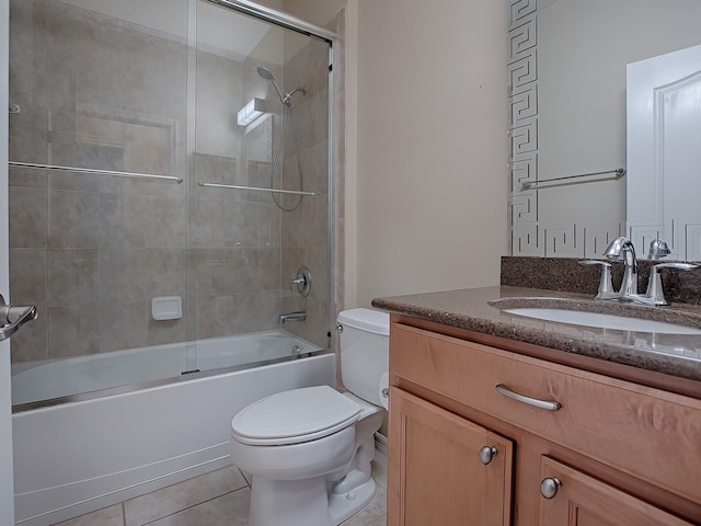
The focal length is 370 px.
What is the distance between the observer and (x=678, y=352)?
46cm

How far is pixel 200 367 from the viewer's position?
1876mm

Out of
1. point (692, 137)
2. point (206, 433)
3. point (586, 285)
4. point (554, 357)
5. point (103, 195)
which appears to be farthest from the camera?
point (103, 195)

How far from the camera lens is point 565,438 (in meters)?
0.56

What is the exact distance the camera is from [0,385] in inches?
28.4

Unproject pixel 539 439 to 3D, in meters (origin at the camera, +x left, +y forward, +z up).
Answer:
(-0.31, 0.61, -0.29)

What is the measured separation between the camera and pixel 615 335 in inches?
21.6

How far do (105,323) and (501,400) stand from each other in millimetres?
2158

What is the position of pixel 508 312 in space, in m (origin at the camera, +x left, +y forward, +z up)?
(-0.33, 0.77, -0.10)

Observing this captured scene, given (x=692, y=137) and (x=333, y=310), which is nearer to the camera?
(x=692, y=137)

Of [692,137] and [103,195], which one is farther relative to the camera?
[103,195]

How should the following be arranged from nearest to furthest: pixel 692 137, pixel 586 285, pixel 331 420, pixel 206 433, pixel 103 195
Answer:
pixel 692 137 < pixel 586 285 < pixel 331 420 < pixel 206 433 < pixel 103 195

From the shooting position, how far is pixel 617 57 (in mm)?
1005

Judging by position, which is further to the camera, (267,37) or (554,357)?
(267,37)

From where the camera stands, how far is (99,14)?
1.98m

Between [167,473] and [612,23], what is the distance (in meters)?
2.25

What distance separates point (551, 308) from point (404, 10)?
146 centimetres

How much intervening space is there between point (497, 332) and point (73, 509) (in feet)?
5.62

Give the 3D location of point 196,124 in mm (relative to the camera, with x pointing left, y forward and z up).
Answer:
(911, 2174, 820)

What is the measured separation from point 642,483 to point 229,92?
2450 mm

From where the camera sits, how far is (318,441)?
1.20 m

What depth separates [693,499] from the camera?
438 mm

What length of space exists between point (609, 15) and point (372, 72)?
42.5 inches
